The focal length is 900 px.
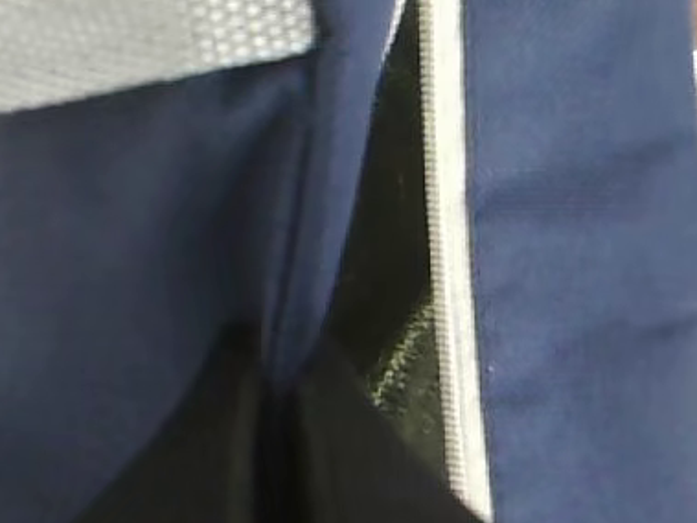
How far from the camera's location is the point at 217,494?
0.079 meters

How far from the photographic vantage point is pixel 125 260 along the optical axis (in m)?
0.103

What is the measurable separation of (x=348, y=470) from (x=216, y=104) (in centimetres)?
3.8

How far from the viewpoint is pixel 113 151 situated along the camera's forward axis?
9.8 cm

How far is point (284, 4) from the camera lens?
8.1cm

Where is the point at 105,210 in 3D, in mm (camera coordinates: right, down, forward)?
(-28, -6, 101)

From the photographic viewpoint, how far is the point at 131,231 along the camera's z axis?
0.102 metres

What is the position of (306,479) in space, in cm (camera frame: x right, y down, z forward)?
(-0.4, 2.0, 8.7)

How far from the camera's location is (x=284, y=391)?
103 mm

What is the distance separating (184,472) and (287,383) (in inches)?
0.91

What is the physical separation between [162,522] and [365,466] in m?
0.020

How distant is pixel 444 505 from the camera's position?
0.081 meters

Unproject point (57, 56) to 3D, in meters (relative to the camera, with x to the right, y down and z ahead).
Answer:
(-0.028, -0.020, 0.085)

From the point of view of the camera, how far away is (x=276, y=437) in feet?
0.350

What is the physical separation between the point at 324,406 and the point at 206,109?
33 mm

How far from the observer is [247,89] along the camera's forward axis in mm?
88
